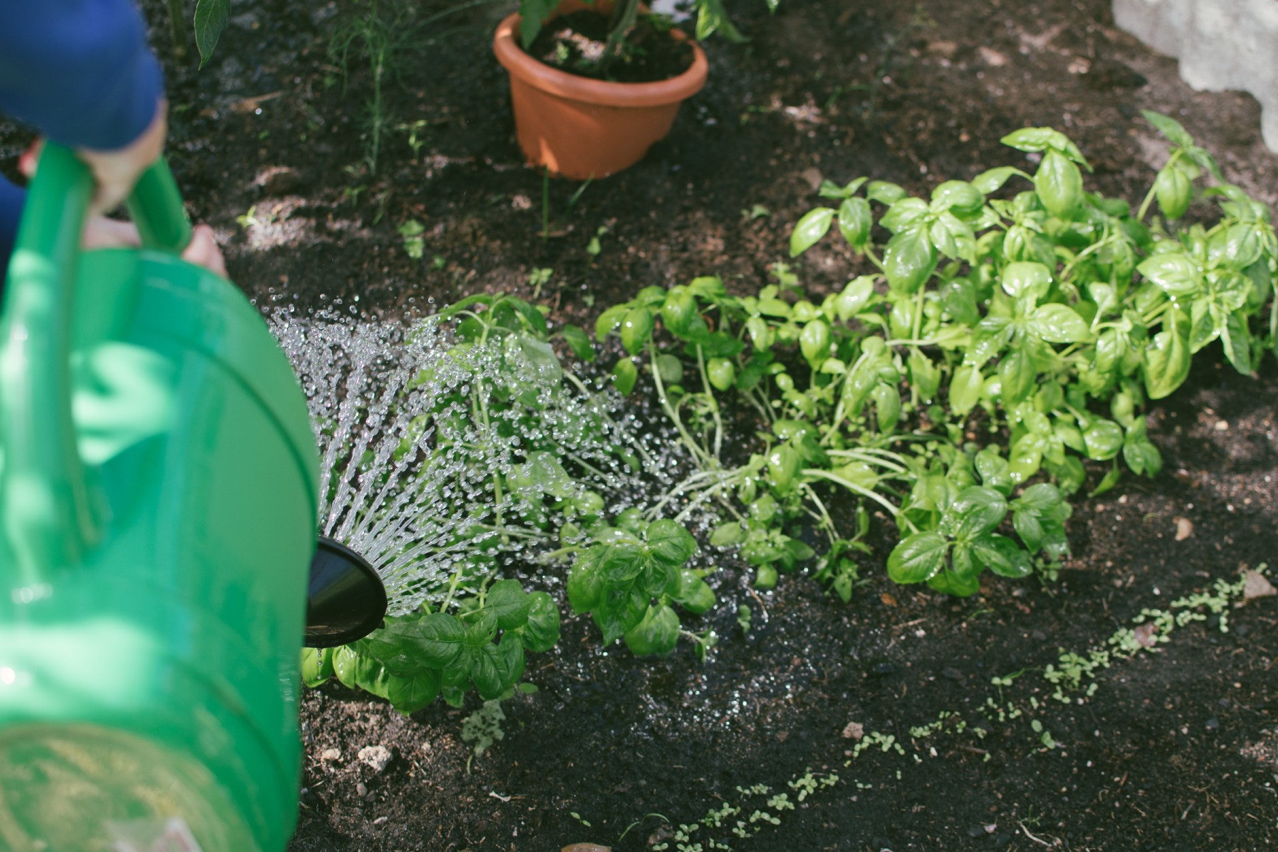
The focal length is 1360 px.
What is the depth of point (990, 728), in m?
0.965
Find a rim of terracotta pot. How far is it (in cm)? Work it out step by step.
Position in the image: (592, 86)
Opposite edges: (497, 58), (697, 91)
Size in pixels = sqrt((697 - 497)^2 + (91 - 58)^2) = 203 px
Physical size: about 17.8 cm
Depth = focal length * physical size / size in pixels = 1360 * 17.8 / 203 = 119.3 cm
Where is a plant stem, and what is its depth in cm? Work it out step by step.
Position in the image: (675, 415)
Opposite edges: (648, 341), (704, 466)
Size in pixels = sqrt((704 - 648)^2 + (466 - 341)^2) = 137 px
Physical size: about 10.8 cm
Depth = focal length * physical size / size in pixels = 1360 * 10.8 / 137 = 107.2 cm
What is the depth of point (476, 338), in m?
0.937
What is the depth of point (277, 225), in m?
1.211
